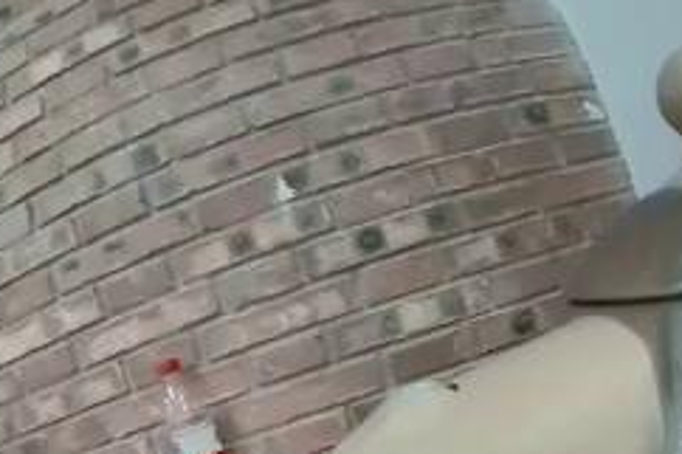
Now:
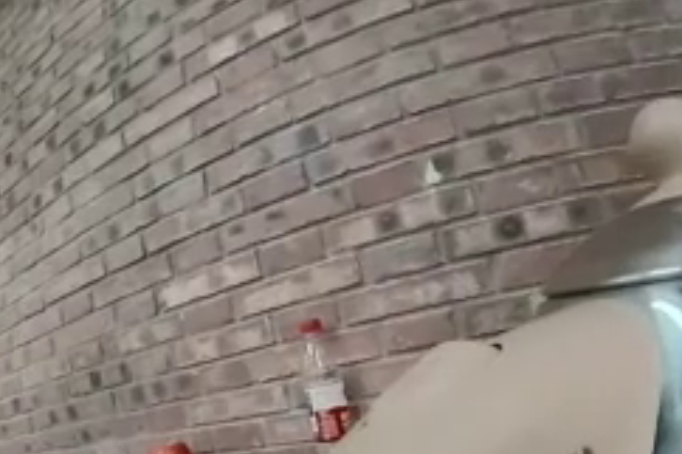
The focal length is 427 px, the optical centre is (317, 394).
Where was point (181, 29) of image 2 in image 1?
[2, 46]
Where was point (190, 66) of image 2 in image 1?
[10, 85]
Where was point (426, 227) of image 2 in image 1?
[283, 246]
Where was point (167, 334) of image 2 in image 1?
[3, 395]
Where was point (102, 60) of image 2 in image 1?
out of view
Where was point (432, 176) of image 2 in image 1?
[284, 192]
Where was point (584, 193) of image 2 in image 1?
[441, 199]
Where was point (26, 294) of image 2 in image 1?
out of view
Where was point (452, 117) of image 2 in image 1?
[301, 129]
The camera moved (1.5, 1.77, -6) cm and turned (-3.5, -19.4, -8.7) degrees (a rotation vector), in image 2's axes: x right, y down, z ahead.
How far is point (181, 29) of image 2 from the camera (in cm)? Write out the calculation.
In image 1: (2, 46)
Lens distortion: too large to triangulate
Depth ≈ 65.9 cm
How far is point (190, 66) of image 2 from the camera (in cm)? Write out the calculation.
In image 1: (10, 85)
Lens distortion: too large to triangulate
Depth ≈ 67.0 cm
